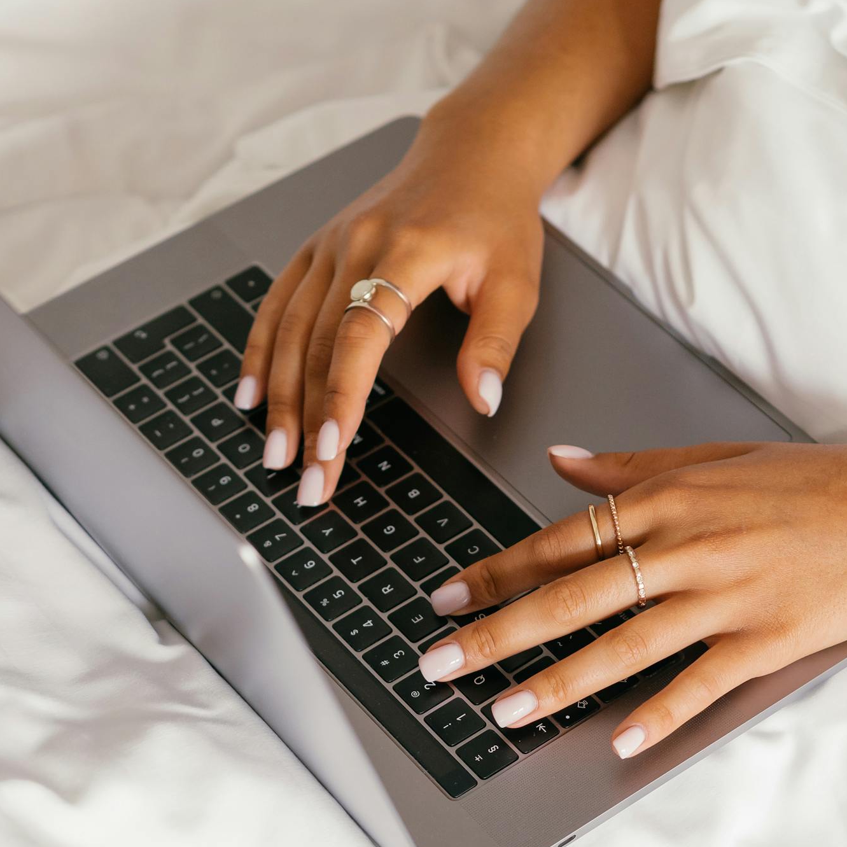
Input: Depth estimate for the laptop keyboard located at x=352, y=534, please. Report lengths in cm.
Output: 83.6 cm
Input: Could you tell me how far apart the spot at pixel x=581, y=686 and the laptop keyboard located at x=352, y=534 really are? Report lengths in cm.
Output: 12.3 cm
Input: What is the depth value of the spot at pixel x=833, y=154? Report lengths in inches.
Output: 33.2 in
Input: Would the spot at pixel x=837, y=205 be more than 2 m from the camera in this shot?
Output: no
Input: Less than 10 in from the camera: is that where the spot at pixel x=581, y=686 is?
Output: no
